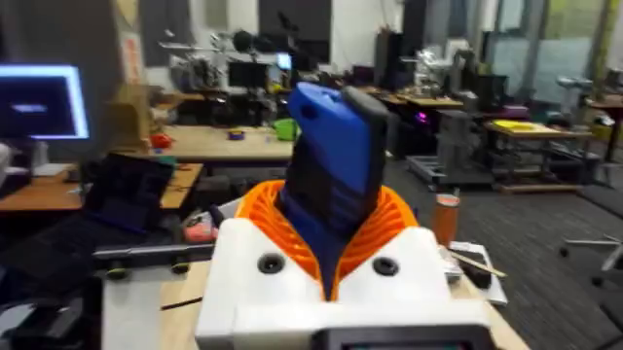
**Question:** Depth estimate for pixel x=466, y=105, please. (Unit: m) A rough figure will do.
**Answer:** Maybe 4.45 meters.

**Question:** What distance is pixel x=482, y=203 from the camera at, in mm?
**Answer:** The camera is 3497 millimeters from pixel x=482, y=203.

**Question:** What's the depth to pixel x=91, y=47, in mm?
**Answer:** The depth is 2557 millimeters.

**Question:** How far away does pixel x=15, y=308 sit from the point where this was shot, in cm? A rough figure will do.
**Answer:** About 44 centimeters from the camera.

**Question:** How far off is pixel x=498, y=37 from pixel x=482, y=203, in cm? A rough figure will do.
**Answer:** Around 332 centimeters, point to point.

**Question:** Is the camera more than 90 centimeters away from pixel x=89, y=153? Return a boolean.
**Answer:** true

